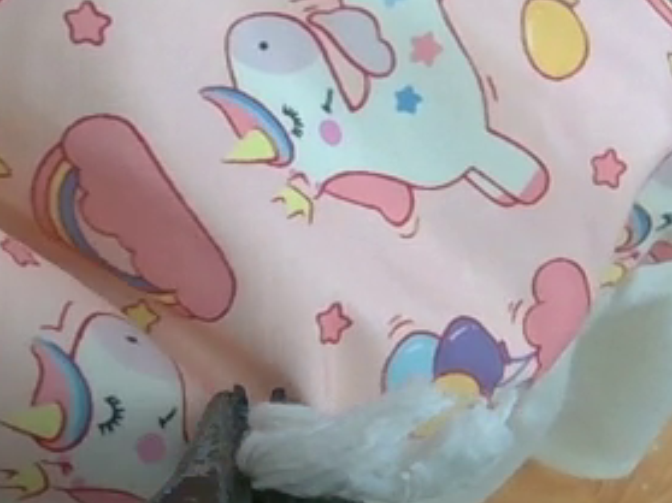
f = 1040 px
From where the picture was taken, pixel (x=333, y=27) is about 16.0cm away.
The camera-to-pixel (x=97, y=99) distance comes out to 14.2cm.
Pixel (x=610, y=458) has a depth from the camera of 28.4cm.
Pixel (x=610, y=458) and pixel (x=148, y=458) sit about 17.9cm from each other.
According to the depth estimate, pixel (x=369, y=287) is 15.1cm from the camera.
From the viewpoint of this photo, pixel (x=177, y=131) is 14.3cm away.
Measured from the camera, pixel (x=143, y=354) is 14.1cm away.
